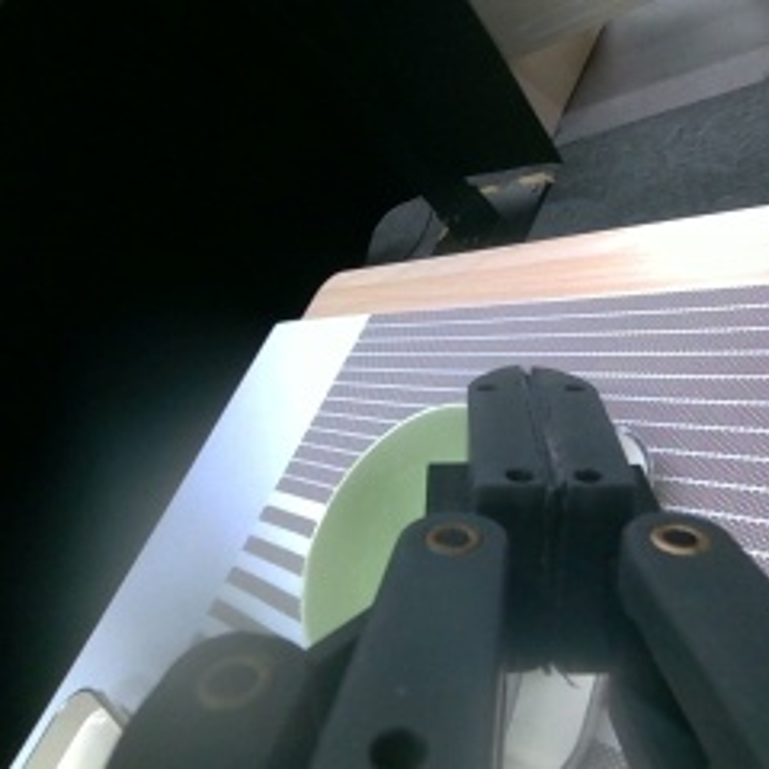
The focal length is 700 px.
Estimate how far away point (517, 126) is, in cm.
146.0
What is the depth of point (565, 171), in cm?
168.5
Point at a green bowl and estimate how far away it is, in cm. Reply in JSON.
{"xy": [376, 504], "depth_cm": 32.4}
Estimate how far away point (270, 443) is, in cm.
52.3
